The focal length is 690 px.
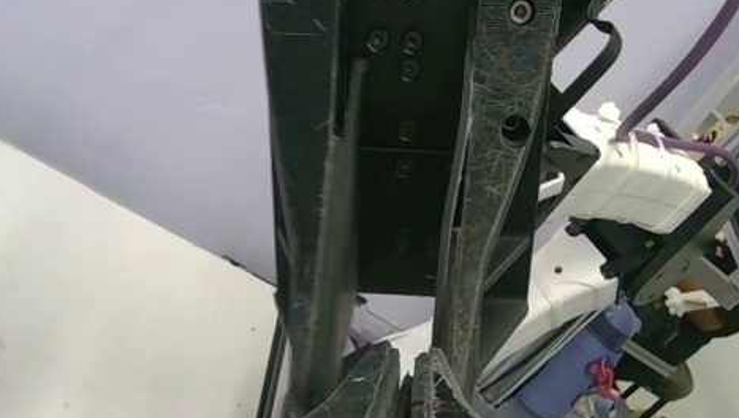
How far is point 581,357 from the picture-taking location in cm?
86.9

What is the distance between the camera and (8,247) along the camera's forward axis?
62.0 cm

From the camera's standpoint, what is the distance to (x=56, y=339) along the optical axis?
1.874ft

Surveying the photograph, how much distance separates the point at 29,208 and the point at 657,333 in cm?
128.1

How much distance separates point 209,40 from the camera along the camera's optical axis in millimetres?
729

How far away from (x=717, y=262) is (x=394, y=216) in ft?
2.567

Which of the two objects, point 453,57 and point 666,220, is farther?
point 666,220

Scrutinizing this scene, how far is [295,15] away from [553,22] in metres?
0.069

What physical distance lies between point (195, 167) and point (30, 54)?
0.624ft

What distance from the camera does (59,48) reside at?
736 mm

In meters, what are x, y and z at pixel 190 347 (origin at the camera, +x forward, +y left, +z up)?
(0.650, 0.166, -0.131)

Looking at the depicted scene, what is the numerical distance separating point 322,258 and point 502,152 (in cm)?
5.5

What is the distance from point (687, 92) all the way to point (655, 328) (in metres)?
0.817

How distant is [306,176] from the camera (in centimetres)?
17.9

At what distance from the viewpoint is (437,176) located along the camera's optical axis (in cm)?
21.3

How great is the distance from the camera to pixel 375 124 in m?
0.211

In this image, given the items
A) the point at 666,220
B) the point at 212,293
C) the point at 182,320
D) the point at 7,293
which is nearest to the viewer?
the point at 666,220

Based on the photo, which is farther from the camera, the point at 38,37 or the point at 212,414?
the point at 38,37

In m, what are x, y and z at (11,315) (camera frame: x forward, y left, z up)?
(0.565, 0.284, -0.087)

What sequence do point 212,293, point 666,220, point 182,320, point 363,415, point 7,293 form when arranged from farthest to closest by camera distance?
point 212,293, point 182,320, point 7,293, point 666,220, point 363,415

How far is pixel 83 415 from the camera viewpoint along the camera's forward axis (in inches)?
20.85

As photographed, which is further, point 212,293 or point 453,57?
point 212,293

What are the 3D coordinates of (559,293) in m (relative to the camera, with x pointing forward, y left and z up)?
(0.520, -0.149, -0.066)
